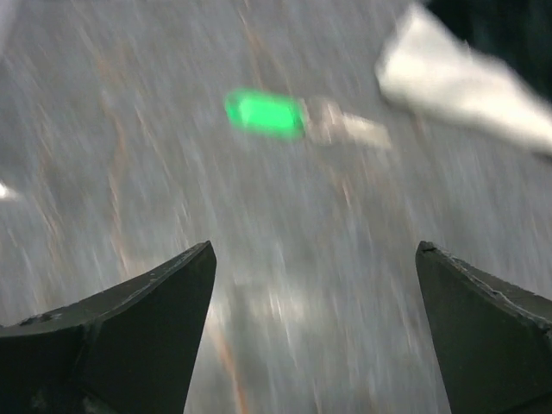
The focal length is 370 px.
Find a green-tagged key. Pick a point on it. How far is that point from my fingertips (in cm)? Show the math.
Where the fingertips would meet: pixel (315, 250), depth ≈ 15.0 cm
Green-tagged key: pixel (263, 112), depth ≈ 22.6 cm
Forward = object depth − fingertip depth = 22.6 − 15.0 = 7.6 cm
Right of the fingertips ≈ -3.2 cm
Down from the fingertips ≈ -7.5 cm
Straight-line distance = √(forward² + right² + down²) = √(7.6² + (-3.2)² + (-7.5)²) = 11.1 cm
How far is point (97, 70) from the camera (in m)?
0.237
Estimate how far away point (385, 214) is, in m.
0.203
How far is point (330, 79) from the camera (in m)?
0.238
